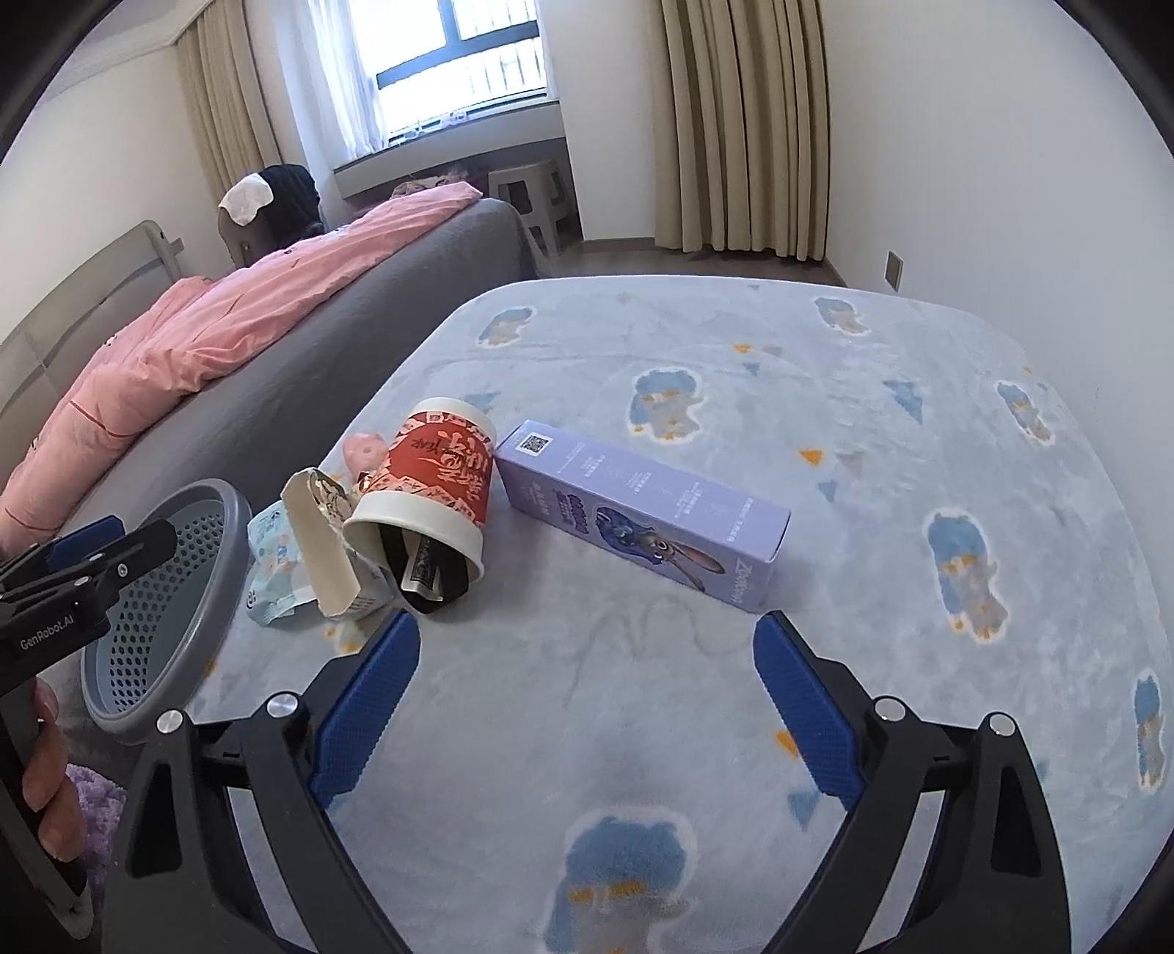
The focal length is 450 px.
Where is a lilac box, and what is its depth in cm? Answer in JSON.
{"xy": [703, 534], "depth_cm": 18.1}
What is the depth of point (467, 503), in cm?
20.4
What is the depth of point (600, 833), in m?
0.140
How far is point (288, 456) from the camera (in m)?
0.498
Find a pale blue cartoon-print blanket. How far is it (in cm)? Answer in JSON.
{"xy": [585, 773], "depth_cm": 15.9}
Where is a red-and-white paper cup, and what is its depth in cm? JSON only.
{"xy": [430, 488], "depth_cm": 19.3}
